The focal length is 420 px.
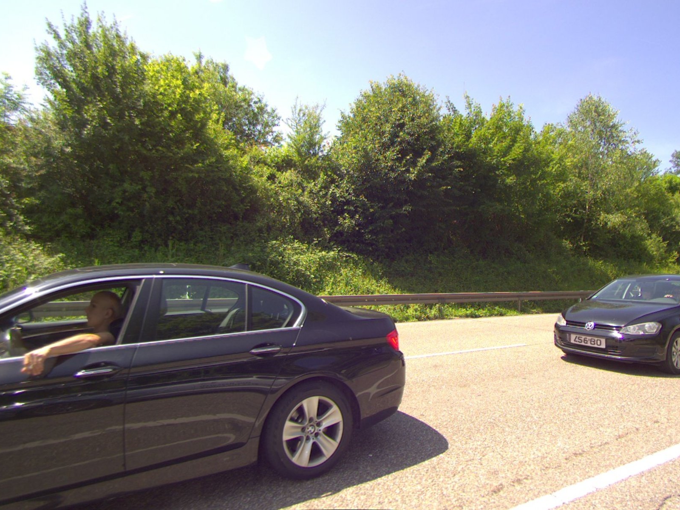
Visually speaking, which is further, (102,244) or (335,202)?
(335,202)

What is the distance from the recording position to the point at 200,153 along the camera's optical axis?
13.9 meters

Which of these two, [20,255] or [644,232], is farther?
[644,232]

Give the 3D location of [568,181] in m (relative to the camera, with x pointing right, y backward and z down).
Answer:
(12.91, -23.31, -3.99)

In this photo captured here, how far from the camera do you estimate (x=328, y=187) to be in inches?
652

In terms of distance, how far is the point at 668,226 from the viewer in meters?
29.6

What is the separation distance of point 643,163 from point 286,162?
28.4m

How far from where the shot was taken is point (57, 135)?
39.3ft

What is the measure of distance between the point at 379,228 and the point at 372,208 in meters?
0.95

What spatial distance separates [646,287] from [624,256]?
76.2 feet

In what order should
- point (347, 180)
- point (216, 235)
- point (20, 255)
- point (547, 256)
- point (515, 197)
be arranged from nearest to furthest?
point (20, 255)
point (216, 235)
point (347, 180)
point (515, 197)
point (547, 256)

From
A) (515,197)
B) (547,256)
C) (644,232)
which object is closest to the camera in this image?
(515,197)

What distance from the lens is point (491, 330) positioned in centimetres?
988

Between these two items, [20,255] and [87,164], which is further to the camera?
[87,164]

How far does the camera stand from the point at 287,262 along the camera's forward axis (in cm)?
1401

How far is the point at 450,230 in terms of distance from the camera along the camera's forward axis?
70.9 feet

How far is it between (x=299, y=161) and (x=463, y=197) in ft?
23.9

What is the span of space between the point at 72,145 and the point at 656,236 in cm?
3650

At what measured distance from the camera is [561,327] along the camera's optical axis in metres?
6.63

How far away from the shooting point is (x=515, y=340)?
8.37 m

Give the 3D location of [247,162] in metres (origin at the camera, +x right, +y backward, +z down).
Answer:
(-3.30, -15.00, -3.16)

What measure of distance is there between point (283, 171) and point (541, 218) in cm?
1370

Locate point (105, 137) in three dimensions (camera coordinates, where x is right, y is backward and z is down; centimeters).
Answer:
(-687, -1250, -330)
